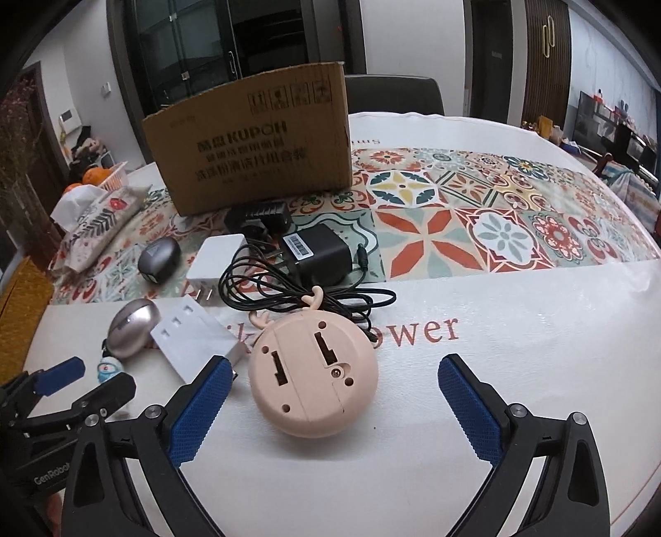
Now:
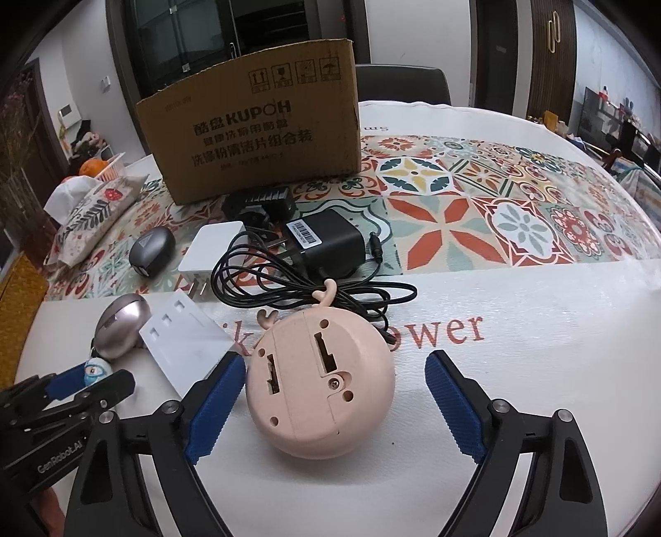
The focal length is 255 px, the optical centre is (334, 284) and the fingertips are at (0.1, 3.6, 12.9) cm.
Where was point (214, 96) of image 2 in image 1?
[216, 116]
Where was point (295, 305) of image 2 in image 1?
[290, 309]
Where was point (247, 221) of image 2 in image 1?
[247, 234]
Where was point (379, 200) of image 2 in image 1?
[368, 213]
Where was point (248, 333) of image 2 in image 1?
[250, 334]
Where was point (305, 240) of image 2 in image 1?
[299, 252]
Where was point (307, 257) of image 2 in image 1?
[301, 267]
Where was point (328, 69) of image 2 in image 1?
[321, 91]
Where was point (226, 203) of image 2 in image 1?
[228, 217]
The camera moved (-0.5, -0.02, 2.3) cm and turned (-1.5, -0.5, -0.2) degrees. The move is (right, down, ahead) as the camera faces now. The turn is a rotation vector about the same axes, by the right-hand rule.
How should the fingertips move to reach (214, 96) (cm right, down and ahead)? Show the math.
In image 1: (216, 116)
Lens distortion: too large to triangulate
Depth: about 16.6 cm
Right of the camera: about -11.0 cm
Down from the camera: about -17.2 cm
From the fingertips = (right, down, depth) - fingertips = (-11.0, -17.2, 16.6) - (0.1, 3.6, 12.9) = (-11.1, -20.8, 3.7) cm
Between the fingers? no
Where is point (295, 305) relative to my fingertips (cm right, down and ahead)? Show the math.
In image 1: (290, 309)
Lens distortion: small
Corrected for the turn = (290, 309) rotated by (1.5, 0.5, 0.2) degrees = (292, 302)
Parallax in x = 292 - 295 = -3 px, too small to triangulate
Depth: about 13.7 cm
Right of the camera = (x - centre x) * depth / focal length = (295 - 334) * 13.7 / 255 = -2.1 cm
Down from the camera = (y - centre y) * depth / focal length = (305 - 284) * 13.7 / 255 = 1.1 cm
From the fingertips = (right, down, depth) - fingertips = (-2.1, 1.1, 13.7) - (0.1, 3.6, 12.9) = (-2.2, -2.5, 0.8) cm
Between the fingers? no
